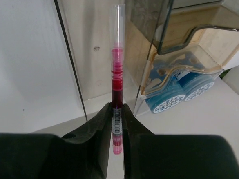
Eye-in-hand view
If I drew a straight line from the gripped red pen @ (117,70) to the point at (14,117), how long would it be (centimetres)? Roughly 21.0 cm in a straight line.
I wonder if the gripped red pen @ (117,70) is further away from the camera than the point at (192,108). no
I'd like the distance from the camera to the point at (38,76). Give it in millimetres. Around 204 mm.
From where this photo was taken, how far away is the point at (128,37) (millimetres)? Close to 199 mm.
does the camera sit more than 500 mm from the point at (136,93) no
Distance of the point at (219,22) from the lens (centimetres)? Its depth is about 19.3 cm.
